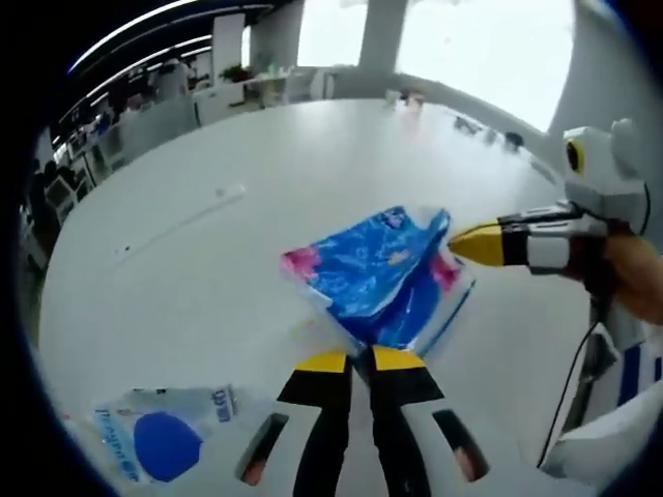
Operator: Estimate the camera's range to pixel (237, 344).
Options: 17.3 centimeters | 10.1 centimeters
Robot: 17.3 centimeters
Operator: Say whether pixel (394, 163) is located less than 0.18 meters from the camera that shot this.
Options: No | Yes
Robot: No
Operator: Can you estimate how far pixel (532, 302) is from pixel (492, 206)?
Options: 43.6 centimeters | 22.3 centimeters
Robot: 22.3 centimeters
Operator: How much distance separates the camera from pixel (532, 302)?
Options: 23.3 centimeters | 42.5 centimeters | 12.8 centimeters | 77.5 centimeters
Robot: 23.3 centimeters
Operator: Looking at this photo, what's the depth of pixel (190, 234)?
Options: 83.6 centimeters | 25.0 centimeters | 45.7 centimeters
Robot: 25.0 centimeters
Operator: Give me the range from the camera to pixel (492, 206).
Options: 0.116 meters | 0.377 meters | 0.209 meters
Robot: 0.377 meters
